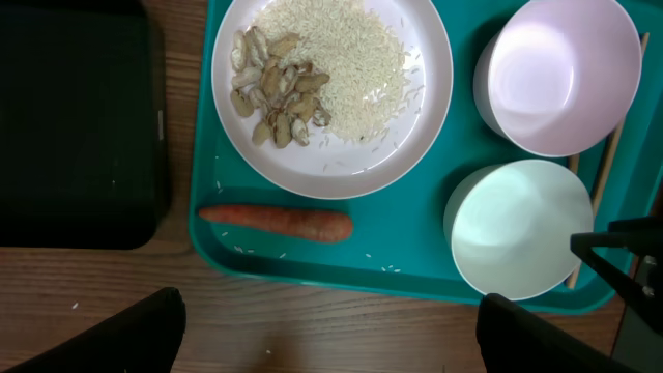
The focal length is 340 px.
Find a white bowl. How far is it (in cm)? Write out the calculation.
Location: (519, 206)
Endpoints: (506, 165), (534, 295)
Size in the image = √((534 - 506)² + (295 - 165)²) = 133 px
Physical size ≈ 11.3 cm
Depth = focal length · physical size / size in the image = 340 · 11.3 / 133 = 28.9 cm
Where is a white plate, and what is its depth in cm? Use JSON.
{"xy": [339, 171], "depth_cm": 29.0}
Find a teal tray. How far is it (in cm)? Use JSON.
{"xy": [397, 213], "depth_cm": 30.6}
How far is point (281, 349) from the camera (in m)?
0.33
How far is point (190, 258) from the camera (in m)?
0.30
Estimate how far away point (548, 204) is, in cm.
29.7
